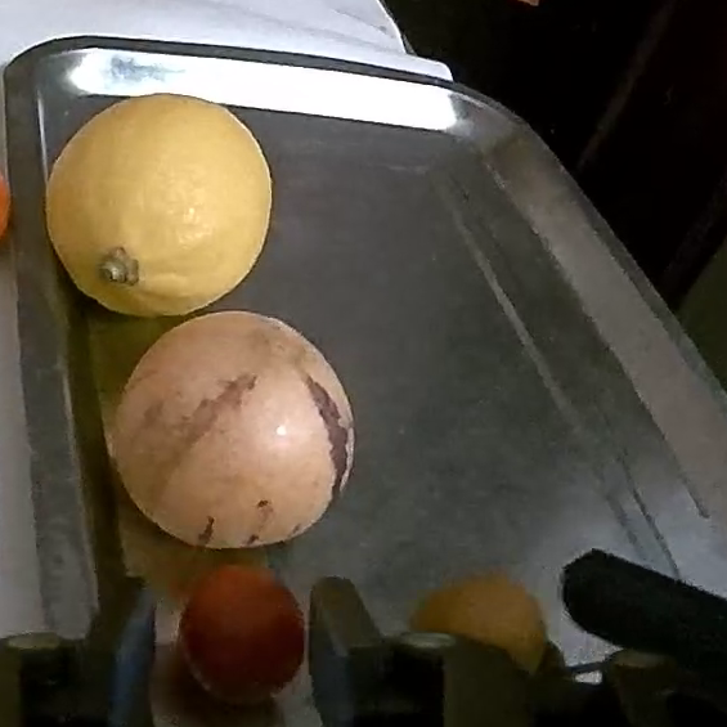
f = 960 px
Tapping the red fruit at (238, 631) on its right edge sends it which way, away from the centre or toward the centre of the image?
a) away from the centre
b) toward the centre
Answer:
a
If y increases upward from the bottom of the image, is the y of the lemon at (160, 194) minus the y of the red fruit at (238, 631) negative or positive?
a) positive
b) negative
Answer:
a
